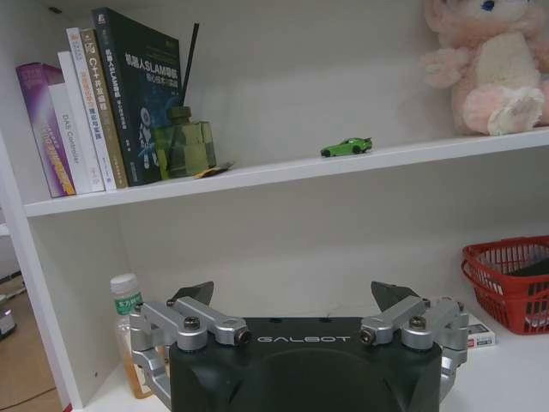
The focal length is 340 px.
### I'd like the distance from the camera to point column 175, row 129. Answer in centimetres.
approximately 57.2 cm

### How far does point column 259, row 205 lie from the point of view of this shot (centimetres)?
approximately 71.6 cm

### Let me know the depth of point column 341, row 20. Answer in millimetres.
approximately 636 mm

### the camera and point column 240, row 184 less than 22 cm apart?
no

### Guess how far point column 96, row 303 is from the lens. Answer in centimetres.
approximately 62.5 cm

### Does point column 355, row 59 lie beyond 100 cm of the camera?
no

